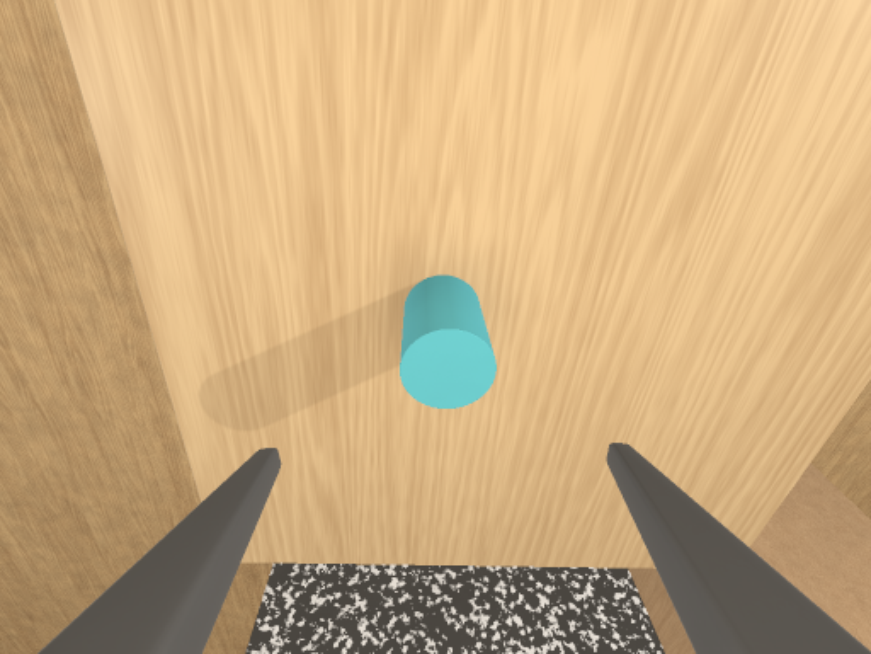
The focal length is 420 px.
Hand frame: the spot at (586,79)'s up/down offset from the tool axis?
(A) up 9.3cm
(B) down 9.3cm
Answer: A
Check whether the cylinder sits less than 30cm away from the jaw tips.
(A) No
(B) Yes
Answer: B
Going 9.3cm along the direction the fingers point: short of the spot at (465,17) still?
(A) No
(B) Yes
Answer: B
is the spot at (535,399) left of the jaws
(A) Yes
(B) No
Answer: B
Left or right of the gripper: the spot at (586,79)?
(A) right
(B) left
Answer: A
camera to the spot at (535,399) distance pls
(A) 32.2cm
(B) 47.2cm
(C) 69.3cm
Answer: A
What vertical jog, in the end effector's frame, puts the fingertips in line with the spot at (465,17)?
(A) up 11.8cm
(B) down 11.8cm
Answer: A
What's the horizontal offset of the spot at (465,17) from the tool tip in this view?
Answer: Right 1.2cm
